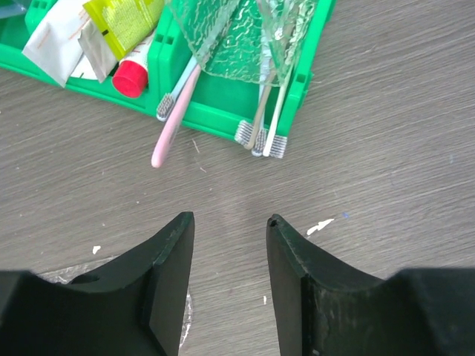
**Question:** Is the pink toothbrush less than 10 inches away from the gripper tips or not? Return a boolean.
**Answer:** True

